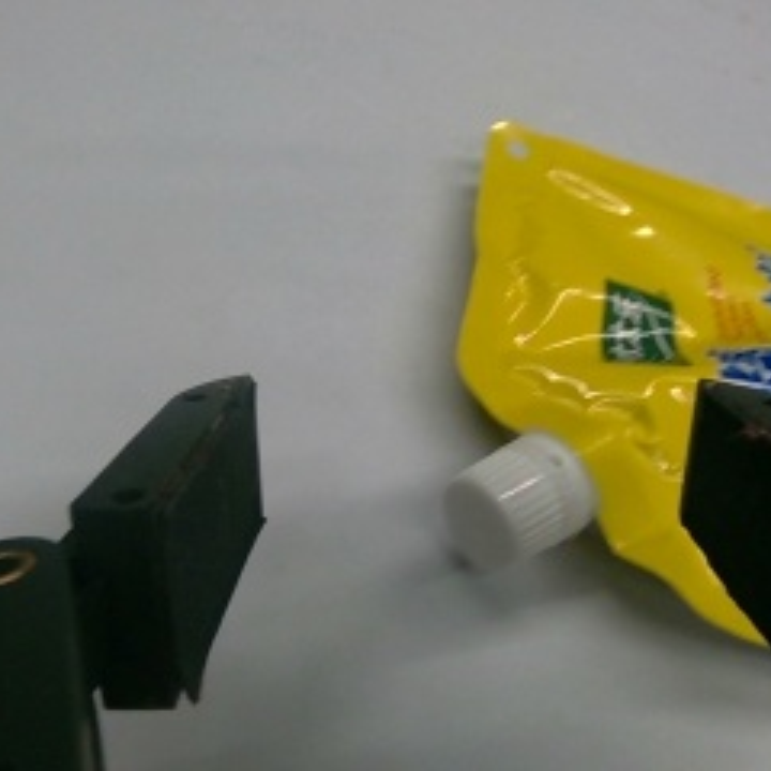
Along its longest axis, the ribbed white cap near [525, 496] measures 29 millimeters.
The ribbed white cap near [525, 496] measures 20 millimeters across.
